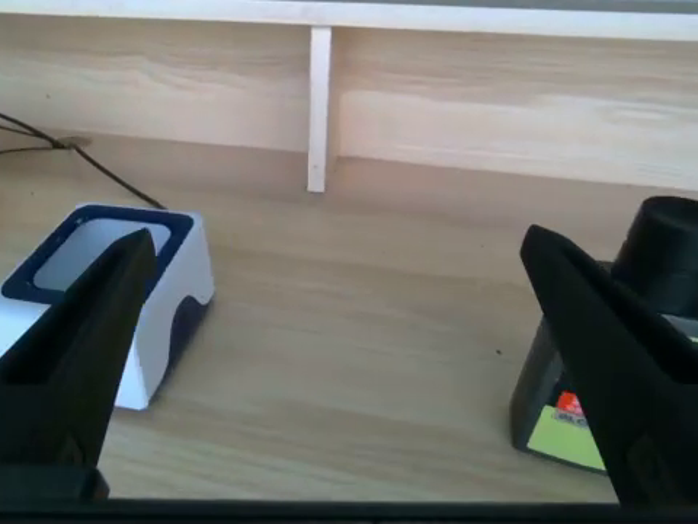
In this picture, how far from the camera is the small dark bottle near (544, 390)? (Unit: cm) Approx. 24.0 centimeters
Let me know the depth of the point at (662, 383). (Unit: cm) Approx. 8.2 centimeters
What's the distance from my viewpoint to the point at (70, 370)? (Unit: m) Approx. 0.074 meters
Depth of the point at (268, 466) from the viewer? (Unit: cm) Approx. 24.7 centimeters
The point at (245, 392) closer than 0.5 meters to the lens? Yes
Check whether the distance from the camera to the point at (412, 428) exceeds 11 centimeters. Yes
